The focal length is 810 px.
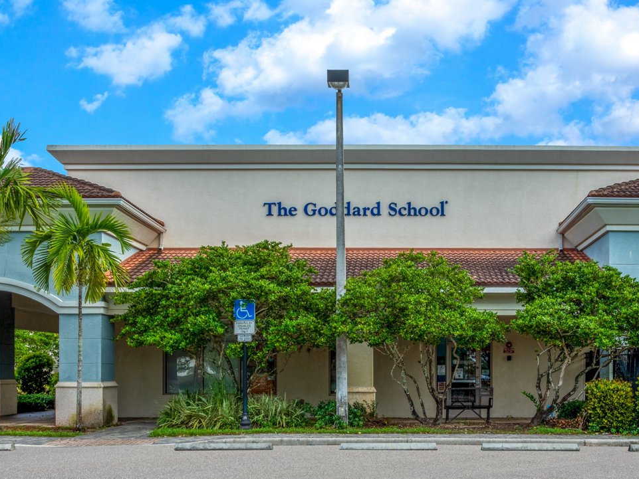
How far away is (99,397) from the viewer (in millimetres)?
19122

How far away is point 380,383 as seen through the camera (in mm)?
22401

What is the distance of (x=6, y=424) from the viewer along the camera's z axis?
2011 centimetres

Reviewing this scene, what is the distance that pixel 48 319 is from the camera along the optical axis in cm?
2943

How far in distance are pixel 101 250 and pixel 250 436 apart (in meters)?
5.18

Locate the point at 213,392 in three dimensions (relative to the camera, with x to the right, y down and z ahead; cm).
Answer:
(-237, 341, 1825)

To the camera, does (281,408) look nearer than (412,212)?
Yes

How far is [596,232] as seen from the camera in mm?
20363

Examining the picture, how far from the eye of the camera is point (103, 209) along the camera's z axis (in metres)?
19.8

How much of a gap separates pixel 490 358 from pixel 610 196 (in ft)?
20.2

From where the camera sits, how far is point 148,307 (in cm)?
1852

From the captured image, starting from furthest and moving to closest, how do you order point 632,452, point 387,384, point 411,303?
point 387,384 > point 411,303 > point 632,452

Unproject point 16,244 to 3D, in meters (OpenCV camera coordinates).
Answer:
(-7.24, 0.11, 19.83)

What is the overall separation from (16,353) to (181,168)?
24.9m

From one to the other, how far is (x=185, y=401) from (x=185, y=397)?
0.20m

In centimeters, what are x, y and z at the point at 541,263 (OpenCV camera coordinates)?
(489, 53, 1772)

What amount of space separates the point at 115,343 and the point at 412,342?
8784 mm

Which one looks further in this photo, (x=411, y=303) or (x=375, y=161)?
(x=375, y=161)

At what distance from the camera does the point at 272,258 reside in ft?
60.3

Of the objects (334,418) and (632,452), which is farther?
(334,418)

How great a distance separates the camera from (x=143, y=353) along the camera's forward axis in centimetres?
2282

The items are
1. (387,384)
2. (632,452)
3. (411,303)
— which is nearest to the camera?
(632,452)

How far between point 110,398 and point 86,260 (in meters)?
3.91
